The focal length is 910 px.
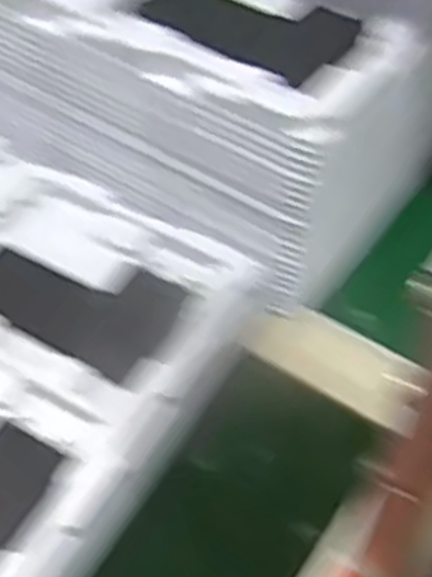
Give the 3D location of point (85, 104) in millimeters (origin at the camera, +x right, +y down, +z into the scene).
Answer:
(-65, -91, 446)

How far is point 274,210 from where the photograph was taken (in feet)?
1.369

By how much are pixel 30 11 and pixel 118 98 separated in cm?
6.0

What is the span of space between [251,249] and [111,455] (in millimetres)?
119

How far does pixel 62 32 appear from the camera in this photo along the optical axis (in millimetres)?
421

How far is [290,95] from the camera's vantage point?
15.27 inches

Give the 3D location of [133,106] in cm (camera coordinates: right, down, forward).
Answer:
(-3.9, -8.7, 42.8)

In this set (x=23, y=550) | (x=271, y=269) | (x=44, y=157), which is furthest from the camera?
(x=44, y=157)

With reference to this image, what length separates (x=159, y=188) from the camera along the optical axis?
453mm

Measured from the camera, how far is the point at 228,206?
17.01 inches

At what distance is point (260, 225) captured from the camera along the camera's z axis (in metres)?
0.425

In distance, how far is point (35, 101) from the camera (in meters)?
0.467

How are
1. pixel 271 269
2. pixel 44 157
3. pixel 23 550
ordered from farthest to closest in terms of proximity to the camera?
pixel 44 157, pixel 271 269, pixel 23 550

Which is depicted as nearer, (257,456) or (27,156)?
(257,456)

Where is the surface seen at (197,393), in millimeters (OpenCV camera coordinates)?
(-8, 45, 398)

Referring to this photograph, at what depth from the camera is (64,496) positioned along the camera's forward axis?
1.201ft

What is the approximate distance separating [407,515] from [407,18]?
0.814 feet

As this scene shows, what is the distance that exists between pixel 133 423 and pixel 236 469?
65 mm

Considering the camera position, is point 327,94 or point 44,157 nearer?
point 327,94

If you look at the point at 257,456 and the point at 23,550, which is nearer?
the point at 23,550

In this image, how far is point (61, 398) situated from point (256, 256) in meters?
0.111

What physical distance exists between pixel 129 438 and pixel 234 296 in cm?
8.7

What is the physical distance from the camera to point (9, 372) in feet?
1.333
